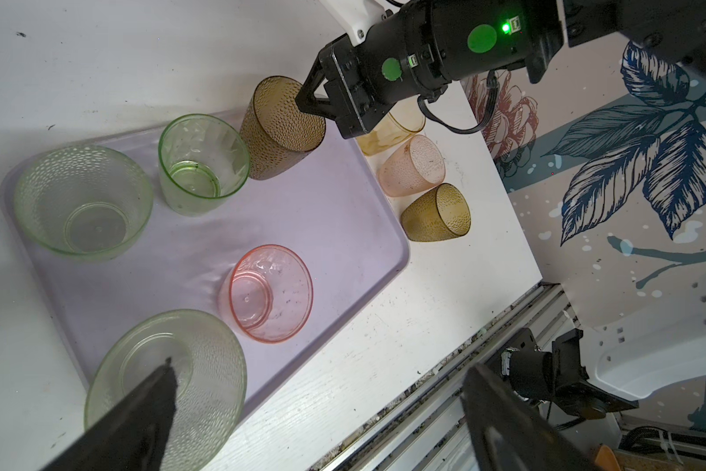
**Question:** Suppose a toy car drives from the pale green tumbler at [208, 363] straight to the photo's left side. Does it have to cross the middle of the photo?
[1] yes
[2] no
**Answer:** 2

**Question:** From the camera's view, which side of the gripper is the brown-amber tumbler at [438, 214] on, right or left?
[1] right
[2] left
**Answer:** 1

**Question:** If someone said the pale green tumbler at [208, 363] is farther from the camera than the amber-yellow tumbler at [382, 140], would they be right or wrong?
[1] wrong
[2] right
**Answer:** 1

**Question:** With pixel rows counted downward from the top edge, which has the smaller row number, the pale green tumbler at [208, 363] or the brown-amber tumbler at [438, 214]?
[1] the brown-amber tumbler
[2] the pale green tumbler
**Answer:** 1

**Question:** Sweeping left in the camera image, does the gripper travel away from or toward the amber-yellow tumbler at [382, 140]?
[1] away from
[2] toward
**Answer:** 1

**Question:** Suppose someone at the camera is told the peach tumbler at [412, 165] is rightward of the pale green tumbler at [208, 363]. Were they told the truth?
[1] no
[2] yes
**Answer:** 2

